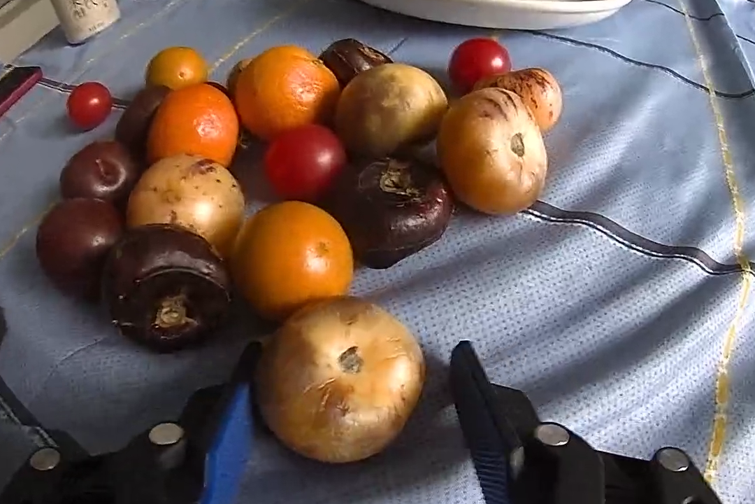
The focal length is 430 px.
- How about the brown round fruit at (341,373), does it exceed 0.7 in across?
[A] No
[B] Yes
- B
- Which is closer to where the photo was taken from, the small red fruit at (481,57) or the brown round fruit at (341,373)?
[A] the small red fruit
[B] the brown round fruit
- B
